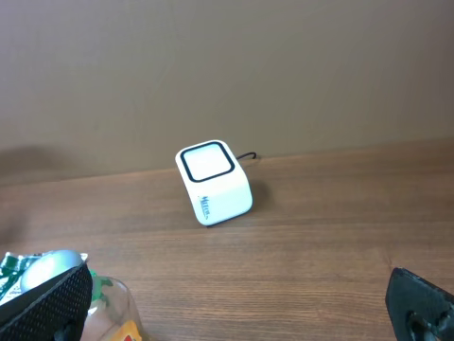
Measure the width of the white scanner at (214, 182) from the image.
around 0.087 m

What is the distance between the camera and the white scanner at (214, 182)?
around 0.449 m

